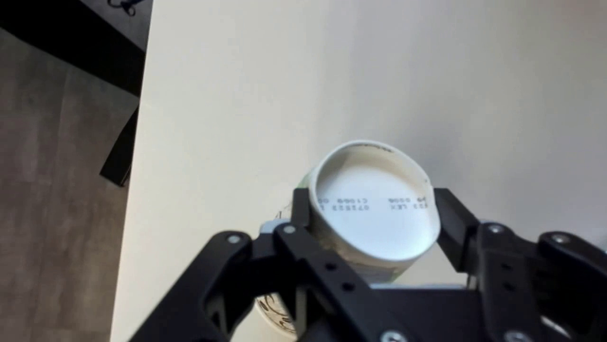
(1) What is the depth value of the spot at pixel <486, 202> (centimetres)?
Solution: 27.7 centimetres
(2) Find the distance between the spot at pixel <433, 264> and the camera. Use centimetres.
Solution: 27.4 centimetres
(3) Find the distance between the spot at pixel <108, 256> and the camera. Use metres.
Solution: 1.144 metres
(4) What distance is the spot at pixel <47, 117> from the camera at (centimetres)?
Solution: 114.2 centimetres
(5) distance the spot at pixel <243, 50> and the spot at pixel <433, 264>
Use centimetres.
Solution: 22.7 centimetres
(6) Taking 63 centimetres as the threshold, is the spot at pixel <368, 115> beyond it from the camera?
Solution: no
